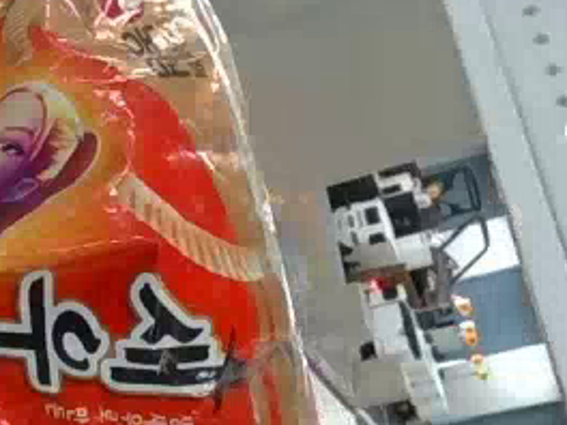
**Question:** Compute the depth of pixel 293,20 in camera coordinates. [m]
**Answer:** 1.88 m

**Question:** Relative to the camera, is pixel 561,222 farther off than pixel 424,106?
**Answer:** no

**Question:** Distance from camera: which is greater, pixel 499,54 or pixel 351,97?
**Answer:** pixel 351,97

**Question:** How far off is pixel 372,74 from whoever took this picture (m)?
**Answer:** 2.07 m

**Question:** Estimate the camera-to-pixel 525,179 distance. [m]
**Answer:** 0.34 m

